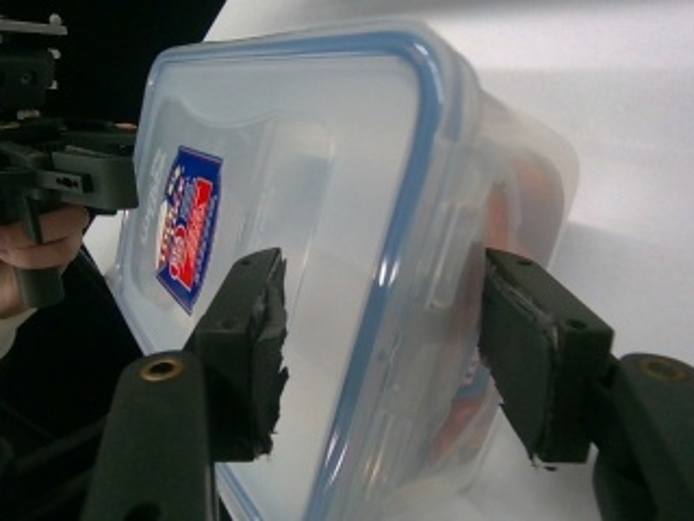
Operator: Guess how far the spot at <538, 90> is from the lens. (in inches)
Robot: Approximately 8in
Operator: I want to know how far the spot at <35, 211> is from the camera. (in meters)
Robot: Approximately 0.25m
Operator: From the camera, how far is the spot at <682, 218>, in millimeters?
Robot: Approximately 142mm
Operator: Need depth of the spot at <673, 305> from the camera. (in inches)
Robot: Approximately 5in
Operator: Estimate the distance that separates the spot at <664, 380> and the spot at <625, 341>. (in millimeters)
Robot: Approximately 87mm
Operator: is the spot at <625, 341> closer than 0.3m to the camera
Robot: Yes
